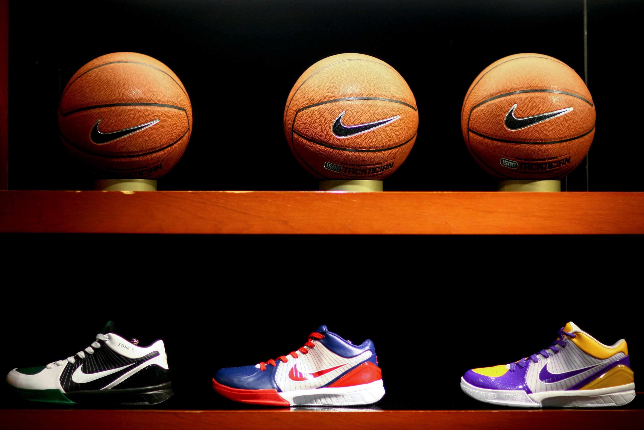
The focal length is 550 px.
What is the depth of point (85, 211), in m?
0.91
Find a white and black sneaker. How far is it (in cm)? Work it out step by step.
Position in the image: (100, 374)
Edges: (9, 383), (167, 367)
Span in the image = √((167 − 9)² + (383 − 367)²) = 159 px
True span ≈ 28.2 cm
Distance from the camera = focal length × true span / span in the image = 550 × 28.2 / 159 = 97.5 cm
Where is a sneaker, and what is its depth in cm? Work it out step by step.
Position in the image: (558, 375)
Edges: (460, 387), (629, 367)
Span in the image = √((629 − 460)² + (387 − 367)²) = 170 px
True span ≈ 30.1 cm
Distance from the camera = focal length × true span / span in the image = 550 × 30.1 / 170 = 97.4 cm
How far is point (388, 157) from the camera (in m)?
0.98
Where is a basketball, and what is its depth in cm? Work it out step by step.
Position in the image: (351, 118)
Edges: (284, 117), (416, 120)
Span in the image = √((416 − 284)² + (120 − 117)²) = 132 px
True span ≈ 23.4 cm
Distance from the camera = focal length × true span / span in the image = 550 × 23.4 / 132 = 97.5 cm
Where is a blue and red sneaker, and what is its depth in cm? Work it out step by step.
Position in the image: (309, 376)
Edges: (212, 386), (378, 368)
Span in the image = √((378 − 212)² + (386 − 368)²) = 167 px
True span ≈ 29.8 cm
Distance from the camera = focal length × true span / span in the image = 550 × 29.8 / 167 = 98.1 cm
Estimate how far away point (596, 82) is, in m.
1.23
